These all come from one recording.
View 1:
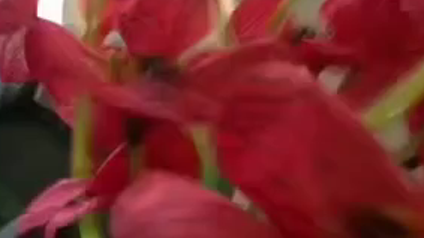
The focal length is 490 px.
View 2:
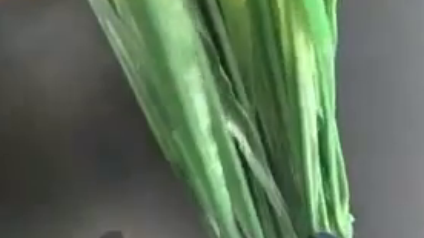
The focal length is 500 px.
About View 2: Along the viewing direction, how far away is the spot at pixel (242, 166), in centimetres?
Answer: 10.7
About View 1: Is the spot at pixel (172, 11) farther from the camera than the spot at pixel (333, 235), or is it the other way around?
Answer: spot at pixel (172, 11)
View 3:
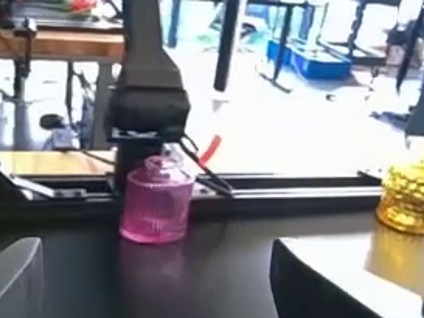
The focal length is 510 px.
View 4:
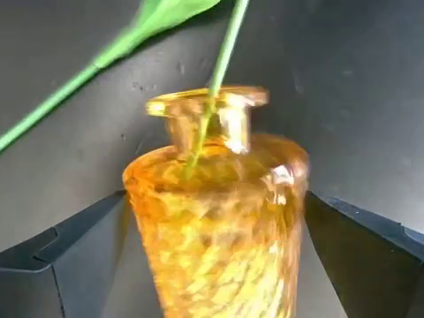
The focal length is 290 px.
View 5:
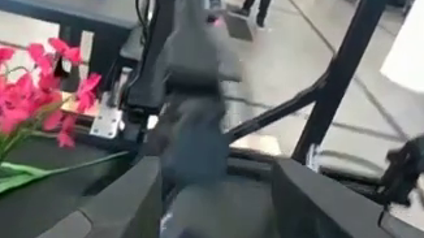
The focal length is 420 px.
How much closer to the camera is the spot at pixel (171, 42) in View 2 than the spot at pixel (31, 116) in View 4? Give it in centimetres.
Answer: 4.9
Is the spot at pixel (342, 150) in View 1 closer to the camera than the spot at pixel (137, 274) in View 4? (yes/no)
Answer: yes
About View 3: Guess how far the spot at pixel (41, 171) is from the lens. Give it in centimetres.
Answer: 59.5
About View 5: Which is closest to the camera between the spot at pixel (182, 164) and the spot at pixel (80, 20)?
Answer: spot at pixel (182, 164)
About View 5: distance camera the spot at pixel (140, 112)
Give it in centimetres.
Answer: 84.3
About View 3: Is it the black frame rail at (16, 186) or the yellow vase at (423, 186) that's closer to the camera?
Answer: black frame rail
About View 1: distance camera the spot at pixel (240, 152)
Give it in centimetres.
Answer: 8.5
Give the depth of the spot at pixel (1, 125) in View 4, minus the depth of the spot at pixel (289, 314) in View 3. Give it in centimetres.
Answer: 4.7
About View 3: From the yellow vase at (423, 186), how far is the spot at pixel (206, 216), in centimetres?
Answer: 23.6
